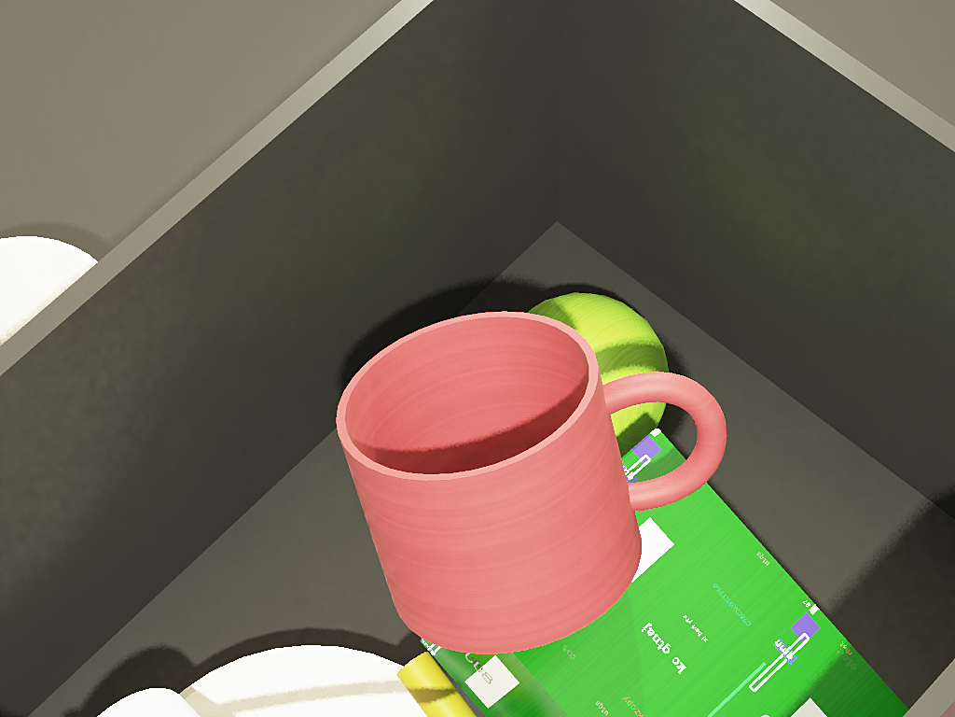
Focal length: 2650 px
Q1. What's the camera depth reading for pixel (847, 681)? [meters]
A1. 0.942 m

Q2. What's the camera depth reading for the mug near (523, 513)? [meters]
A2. 0.849 m

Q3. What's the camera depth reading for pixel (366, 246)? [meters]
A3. 0.998 m

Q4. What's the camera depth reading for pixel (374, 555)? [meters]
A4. 1.051 m

